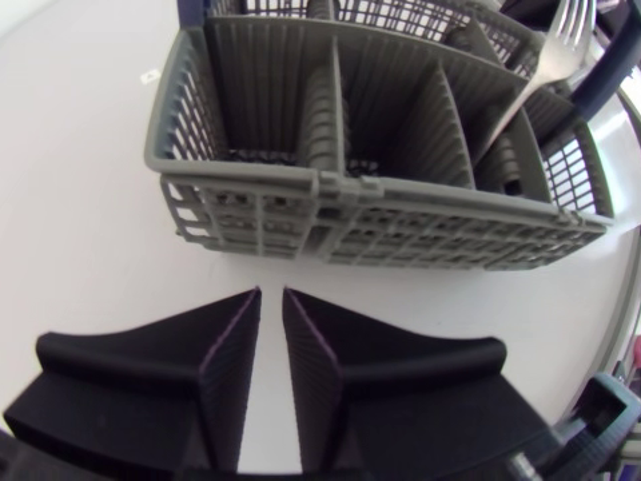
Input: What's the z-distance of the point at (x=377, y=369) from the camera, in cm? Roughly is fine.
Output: 4 cm
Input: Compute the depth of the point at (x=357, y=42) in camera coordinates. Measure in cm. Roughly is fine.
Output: 11 cm
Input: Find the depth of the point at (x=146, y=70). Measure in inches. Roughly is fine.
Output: 9 in
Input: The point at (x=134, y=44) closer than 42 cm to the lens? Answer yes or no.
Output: yes
